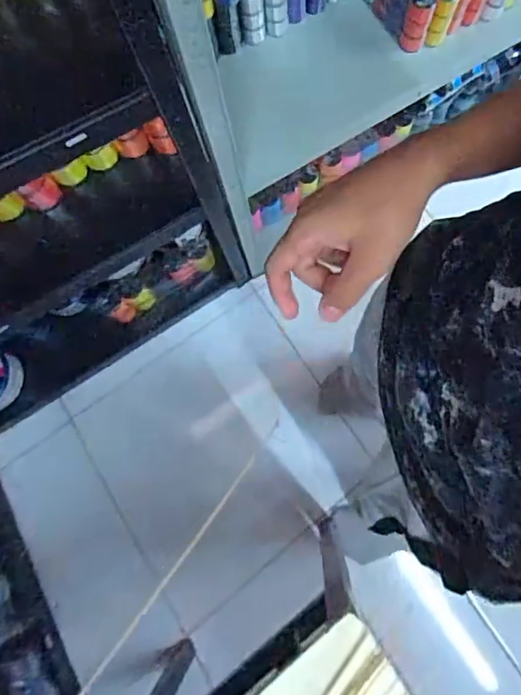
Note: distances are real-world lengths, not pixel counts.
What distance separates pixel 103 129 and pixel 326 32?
0.56 m

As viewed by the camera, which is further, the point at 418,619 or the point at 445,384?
the point at 418,619

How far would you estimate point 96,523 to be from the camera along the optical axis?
4.820 ft

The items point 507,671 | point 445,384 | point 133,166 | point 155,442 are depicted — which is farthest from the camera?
point 155,442

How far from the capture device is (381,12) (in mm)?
816

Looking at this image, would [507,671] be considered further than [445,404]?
Yes

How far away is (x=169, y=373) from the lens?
1.49 m

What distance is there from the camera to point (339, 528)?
51.75 inches

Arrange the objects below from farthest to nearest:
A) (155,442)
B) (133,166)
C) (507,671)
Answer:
(155,442) > (507,671) > (133,166)

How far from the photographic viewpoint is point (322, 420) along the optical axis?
1401 mm

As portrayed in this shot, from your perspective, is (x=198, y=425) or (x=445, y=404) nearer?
(x=445, y=404)

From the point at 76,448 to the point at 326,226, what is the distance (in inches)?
47.24

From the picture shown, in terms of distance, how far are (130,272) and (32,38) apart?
630 mm

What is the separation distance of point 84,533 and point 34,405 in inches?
12.16

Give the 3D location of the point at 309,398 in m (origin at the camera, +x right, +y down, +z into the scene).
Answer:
(0.129, 0.098, 1.414)

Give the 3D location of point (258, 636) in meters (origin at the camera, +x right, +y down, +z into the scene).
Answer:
(0.017, 0.568, 1.410)

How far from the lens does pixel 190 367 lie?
1498 millimetres

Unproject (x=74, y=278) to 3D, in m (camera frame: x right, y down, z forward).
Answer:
(-0.360, -0.156, 1.139)

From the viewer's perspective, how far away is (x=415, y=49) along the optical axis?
87.0 cm

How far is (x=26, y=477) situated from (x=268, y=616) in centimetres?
61.1

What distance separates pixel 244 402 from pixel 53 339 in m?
0.53

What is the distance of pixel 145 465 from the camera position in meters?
1.52

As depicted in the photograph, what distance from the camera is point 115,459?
4.887 ft
